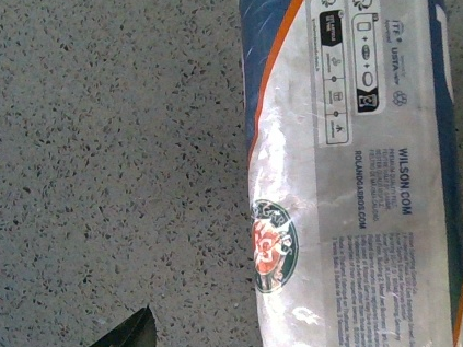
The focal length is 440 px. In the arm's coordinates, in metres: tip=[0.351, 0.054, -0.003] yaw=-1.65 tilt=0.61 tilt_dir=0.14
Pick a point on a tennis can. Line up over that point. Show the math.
Tennis can: at (357, 232)
Spot straight below the gripper: (334, 309)
Offset right in the image ≈ 0.007 m
Offset up in the image ≈ 0.023 m
Image right, in the arm's axes = (cos(yaw), sin(yaw)) = (cos(-1.65), sin(-1.65)) = (-0.079, -0.997)
Image up, in the arm's axes = (-sin(yaw), cos(yaw)) = (0.997, -0.079)
Move = offset right × image right + offset up × image up = 0.007 × (-0.079, -0.997) + 0.023 × (0.997, -0.079) = (0.022, -0.009) m
Target = tip + move = (0.351, 0.054) + (0.022, -0.009) = (0.373, 0.045) m
Distance to move = √(0.022² + (-0.009)²) = 0.024 m
Already lined up (within 0.02 m)? 0.024 ≥ 0.02, so no
